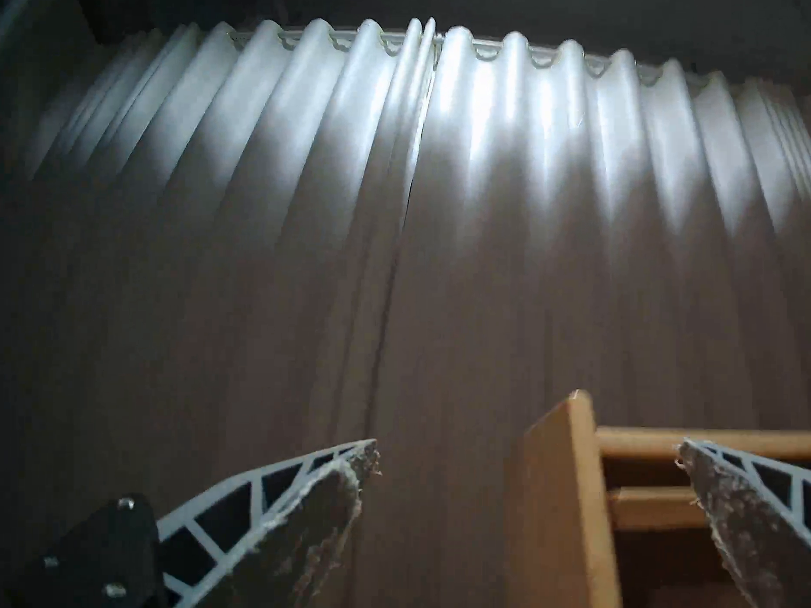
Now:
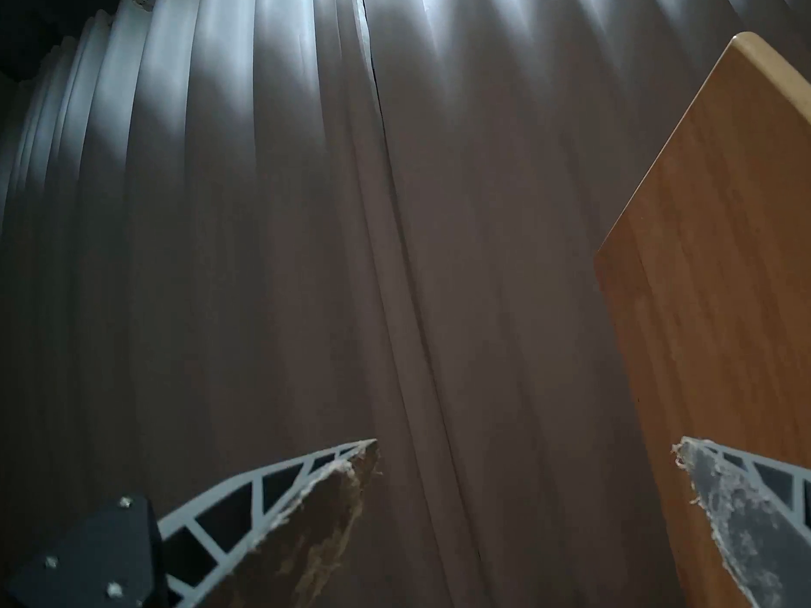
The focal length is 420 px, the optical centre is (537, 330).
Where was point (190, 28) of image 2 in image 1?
[267, 90]
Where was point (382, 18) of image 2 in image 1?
[430, 153]
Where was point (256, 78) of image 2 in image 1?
[309, 161]
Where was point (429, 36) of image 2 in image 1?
[465, 182]
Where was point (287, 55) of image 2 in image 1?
[342, 151]
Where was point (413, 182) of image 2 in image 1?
[407, 303]
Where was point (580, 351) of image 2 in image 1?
[501, 501]
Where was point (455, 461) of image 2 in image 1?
[350, 570]
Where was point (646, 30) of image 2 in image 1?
[644, 234]
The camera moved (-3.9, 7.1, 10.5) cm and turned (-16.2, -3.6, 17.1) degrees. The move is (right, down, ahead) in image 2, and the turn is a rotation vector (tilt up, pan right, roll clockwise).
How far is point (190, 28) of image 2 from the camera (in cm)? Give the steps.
Same point in image 1: (267, 90)
Lens distortion: too large to triangulate
Depth ≈ 107.7 cm
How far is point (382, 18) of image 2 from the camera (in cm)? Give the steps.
Same point in image 1: (430, 153)
Lens distortion: too large to triangulate
Depth ≈ 109.9 cm
